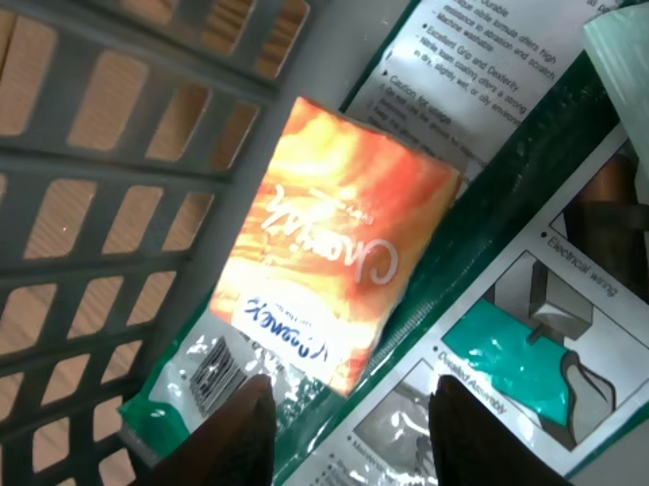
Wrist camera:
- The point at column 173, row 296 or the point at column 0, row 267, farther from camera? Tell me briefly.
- The point at column 173, row 296 is deeper.
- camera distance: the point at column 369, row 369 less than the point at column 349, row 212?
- No
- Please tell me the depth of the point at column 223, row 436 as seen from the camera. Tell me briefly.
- About 67 mm.
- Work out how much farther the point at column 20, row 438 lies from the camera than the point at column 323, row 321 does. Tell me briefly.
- About 37 mm.
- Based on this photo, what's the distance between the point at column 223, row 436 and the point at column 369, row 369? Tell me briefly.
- Straight line: 91 mm.
